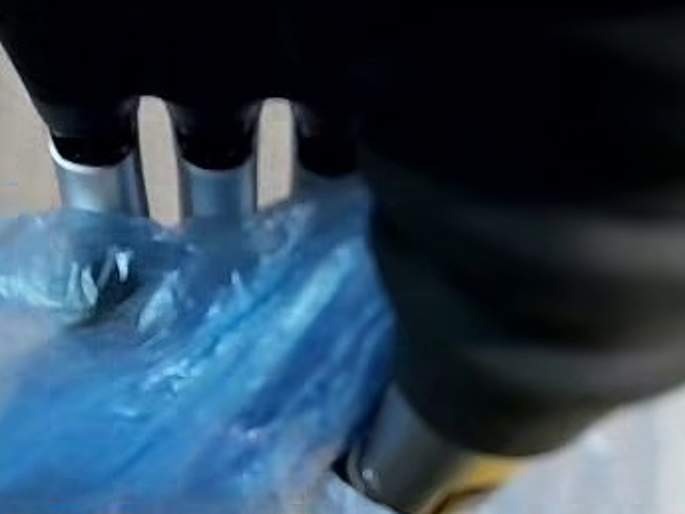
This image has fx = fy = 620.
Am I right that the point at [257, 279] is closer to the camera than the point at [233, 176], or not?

Yes.

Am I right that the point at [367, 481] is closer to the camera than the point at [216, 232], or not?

Yes.

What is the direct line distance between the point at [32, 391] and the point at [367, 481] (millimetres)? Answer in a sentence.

Measured point to point, the point at [32, 391] and the point at [367, 481] are 69 mm apart.

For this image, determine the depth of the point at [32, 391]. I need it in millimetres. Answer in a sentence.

Judging by eye, the point at [32, 391] is 118 mm from the camera.

